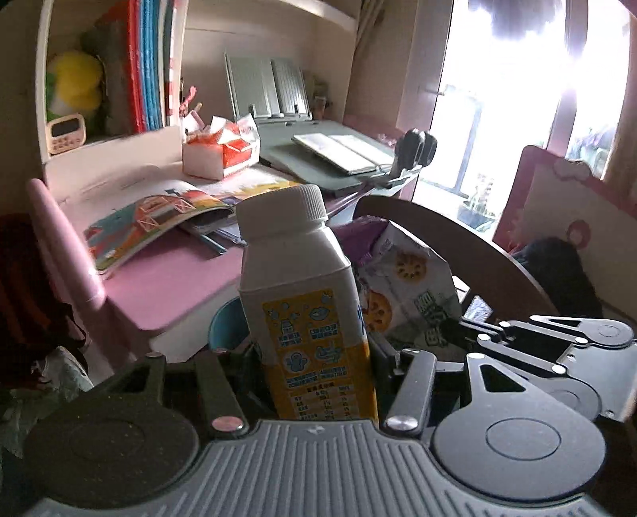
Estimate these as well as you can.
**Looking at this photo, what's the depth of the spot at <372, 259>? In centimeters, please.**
20.7 centimeters

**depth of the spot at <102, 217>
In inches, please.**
12.6 inches

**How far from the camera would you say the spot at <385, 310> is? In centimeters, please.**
20.8 centimeters

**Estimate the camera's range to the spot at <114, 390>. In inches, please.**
2.7 inches

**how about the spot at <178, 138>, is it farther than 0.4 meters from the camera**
Yep

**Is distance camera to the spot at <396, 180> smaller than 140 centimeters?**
Yep

